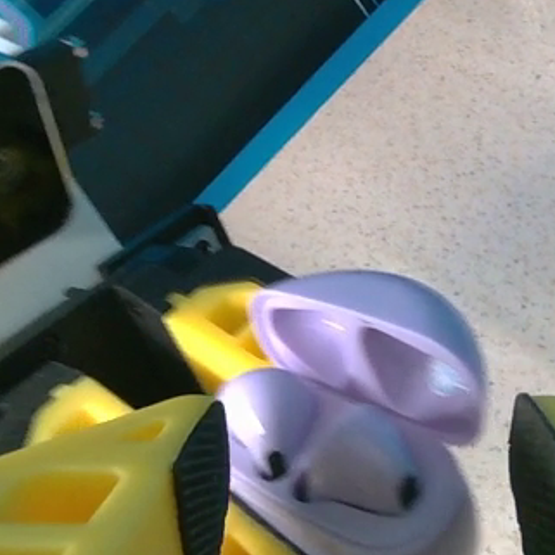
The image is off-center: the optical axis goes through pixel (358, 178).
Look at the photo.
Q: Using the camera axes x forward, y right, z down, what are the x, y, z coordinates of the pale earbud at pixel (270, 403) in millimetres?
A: (103, -13, 34)
